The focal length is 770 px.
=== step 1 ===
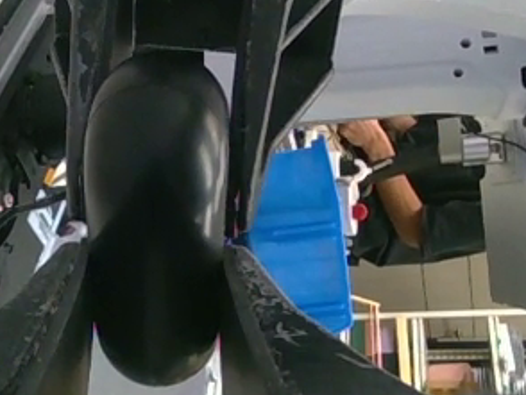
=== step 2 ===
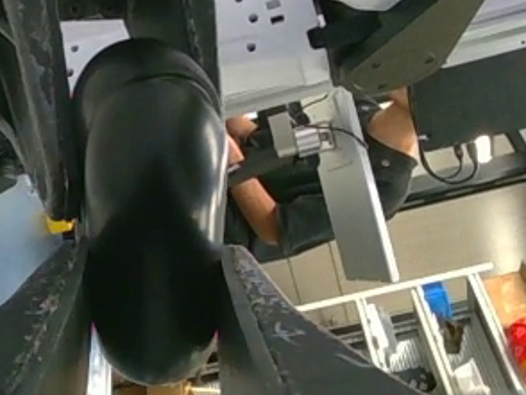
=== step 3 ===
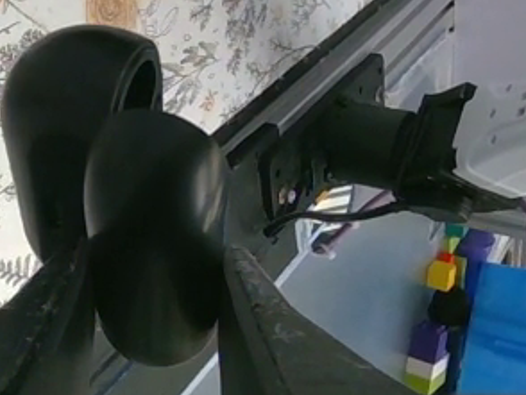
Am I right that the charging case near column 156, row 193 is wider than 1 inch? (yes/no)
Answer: Yes.
